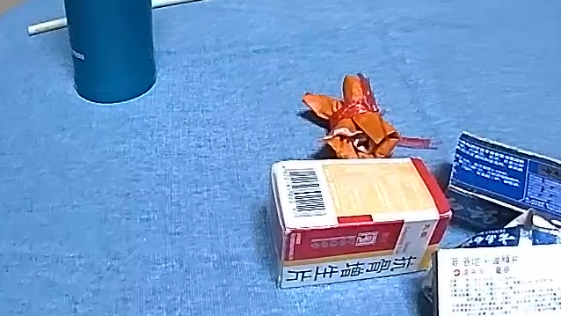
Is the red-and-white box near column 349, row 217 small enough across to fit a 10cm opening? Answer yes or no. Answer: Yes.
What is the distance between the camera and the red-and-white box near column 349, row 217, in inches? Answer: About 9.5in.
